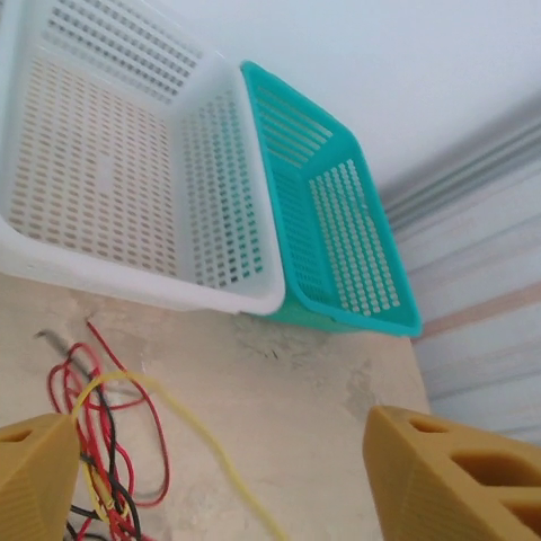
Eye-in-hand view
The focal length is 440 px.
What direction, left or right, puts the gripper in line with the white basket at (x=118, y=186)? Reply in plain English. I'd say left.
Quick check: fingertips to the white basket at (x=118, y=186), along the approach axis, how far? Reply in plain English. About 38.0 cm along the axis.
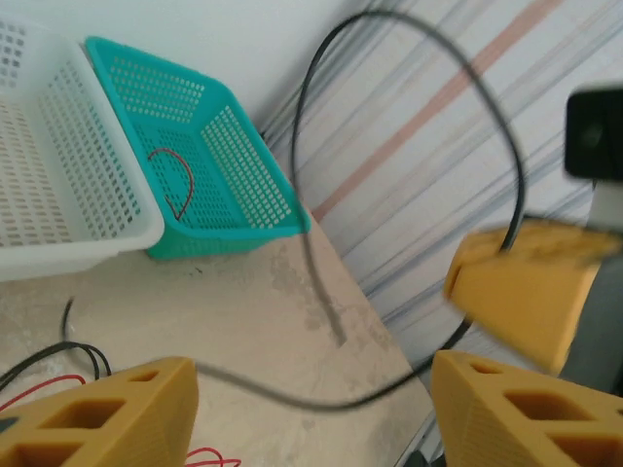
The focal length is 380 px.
What direction, left or right, puts the gripper in line with the white basket at (x=79, y=204)? Reply in plain English. I'd say left.
Quick check: fingertips to the white basket at (x=79, y=204), along the approach axis, how far? Reply in plain English. About 34.4 cm along the axis.
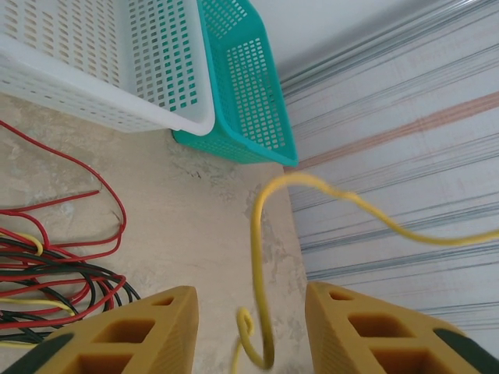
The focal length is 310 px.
What direction, left or right, puts the gripper in line with the white basket at (x=117, y=64)? Reply in plain English. I'd say left.
Quick check: fingertips to the white basket at (x=117, y=64), along the approach axis, how far? Reply in plain English. About 33.7 cm along the axis.
